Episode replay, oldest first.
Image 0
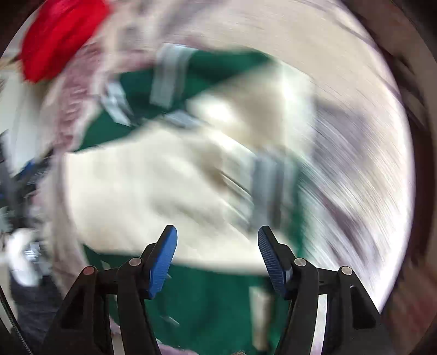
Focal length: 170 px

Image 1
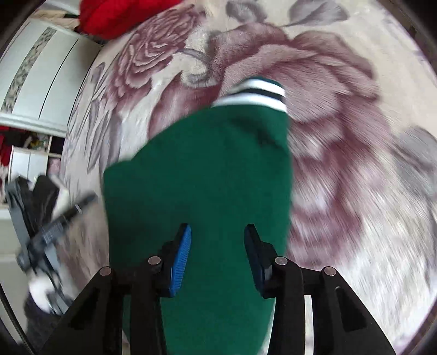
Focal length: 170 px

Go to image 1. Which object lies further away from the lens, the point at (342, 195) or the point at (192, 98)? The point at (192, 98)
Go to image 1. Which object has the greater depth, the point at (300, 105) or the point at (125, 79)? The point at (125, 79)
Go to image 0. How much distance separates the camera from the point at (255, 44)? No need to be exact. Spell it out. Seventeen centimetres
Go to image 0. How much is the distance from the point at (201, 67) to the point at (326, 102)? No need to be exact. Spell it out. Nineteen centimetres
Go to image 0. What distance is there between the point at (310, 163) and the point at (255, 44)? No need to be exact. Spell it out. Nineteen centimetres
